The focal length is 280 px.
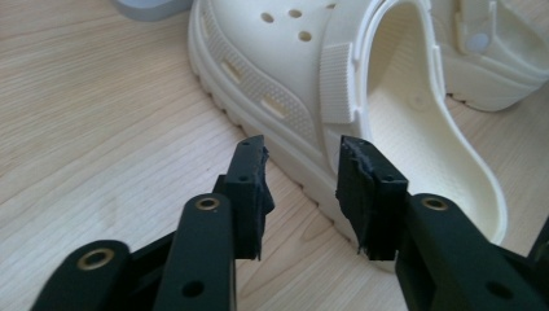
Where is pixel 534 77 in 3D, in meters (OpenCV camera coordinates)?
(0.235, -0.071, 0.253)

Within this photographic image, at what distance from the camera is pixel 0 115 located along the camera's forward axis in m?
0.163

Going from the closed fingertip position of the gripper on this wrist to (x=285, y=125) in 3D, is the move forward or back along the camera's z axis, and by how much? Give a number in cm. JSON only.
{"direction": "forward", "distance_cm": 5.5}

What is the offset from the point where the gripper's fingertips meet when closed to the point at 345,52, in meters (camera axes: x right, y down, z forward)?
(0.022, -0.049, 0.015)

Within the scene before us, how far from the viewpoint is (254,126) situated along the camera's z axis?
0.591 ft

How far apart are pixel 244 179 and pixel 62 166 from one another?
0.139 m

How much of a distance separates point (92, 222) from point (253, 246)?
119mm

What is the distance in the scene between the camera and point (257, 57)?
6.29 inches

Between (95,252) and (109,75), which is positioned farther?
(109,75)

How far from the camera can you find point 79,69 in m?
0.186

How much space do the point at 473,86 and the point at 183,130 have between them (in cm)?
26.9

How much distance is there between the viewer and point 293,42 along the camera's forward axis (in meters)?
0.152

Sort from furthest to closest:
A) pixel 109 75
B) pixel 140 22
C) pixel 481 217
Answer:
1. pixel 140 22
2. pixel 109 75
3. pixel 481 217

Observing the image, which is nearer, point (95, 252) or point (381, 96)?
point (95, 252)

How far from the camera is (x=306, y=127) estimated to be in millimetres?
157

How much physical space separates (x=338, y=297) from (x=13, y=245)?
0.585 ft

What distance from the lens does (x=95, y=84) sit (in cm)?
18.5

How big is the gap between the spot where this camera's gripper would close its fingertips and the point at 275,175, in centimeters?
8.2

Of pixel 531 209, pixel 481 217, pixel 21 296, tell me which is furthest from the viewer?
pixel 531 209

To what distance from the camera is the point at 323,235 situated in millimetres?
185

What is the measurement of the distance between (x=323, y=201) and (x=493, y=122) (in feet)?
0.716

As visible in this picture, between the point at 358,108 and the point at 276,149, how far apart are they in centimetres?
6.6

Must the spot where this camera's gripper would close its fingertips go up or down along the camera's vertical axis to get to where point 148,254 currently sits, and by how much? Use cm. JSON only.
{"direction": "down", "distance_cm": 2.2}

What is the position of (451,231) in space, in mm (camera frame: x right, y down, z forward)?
(38, 16, 60)

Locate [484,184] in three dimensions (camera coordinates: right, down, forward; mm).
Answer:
(128, 18, 170)

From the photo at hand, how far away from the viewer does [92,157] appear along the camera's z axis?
0.547 feet
